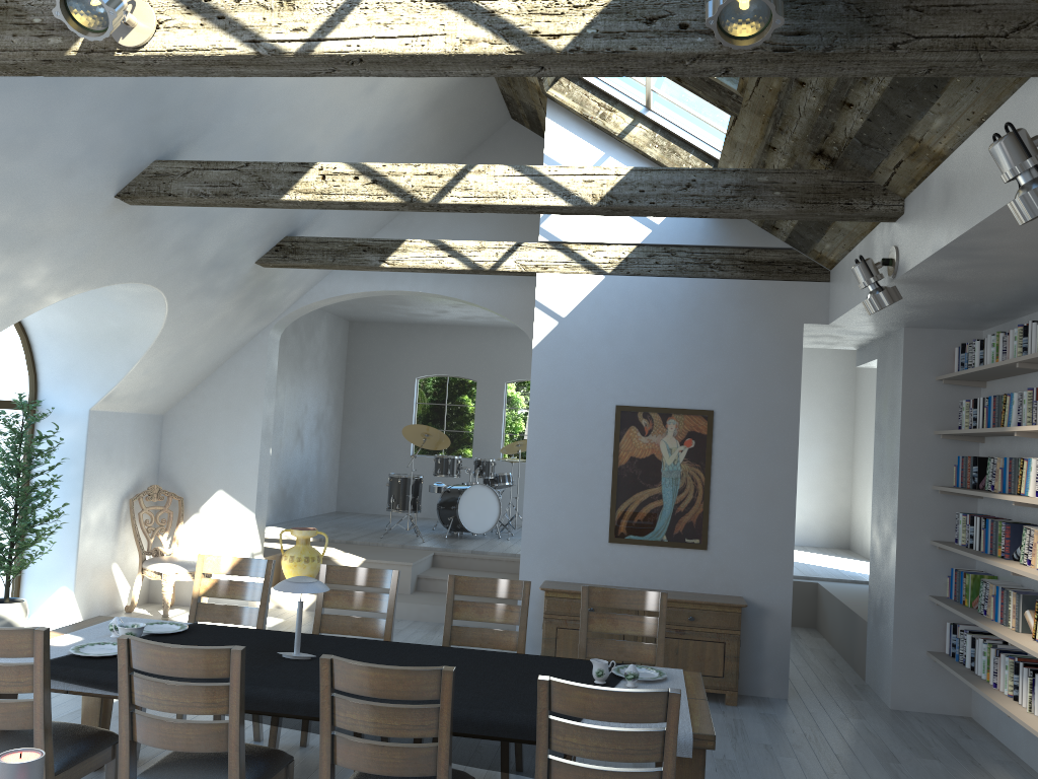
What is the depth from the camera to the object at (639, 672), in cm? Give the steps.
Opposite edges: (613, 672), (665, 673)
Actual span across the view ≈ 23.7 cm
Span in the image = sqrt((665 - 613)^2 + (673 - 672)^2) = 52 px
Focal length ≈ 900 px
Distance from the camera = focal length * actual span / span in the image = 900 * 23.7 / 52 = 410.2 cm
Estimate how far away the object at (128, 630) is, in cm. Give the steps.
Opposite edges: (110, 628), (144, 628)
Actual span across the view ≈ 15.4 cm
Span in the image = 144 - 110 = 34 px
Distance from the camera = focal length * actual span / span in the image = 900 * 15.4 / 34 = 407.6 cm
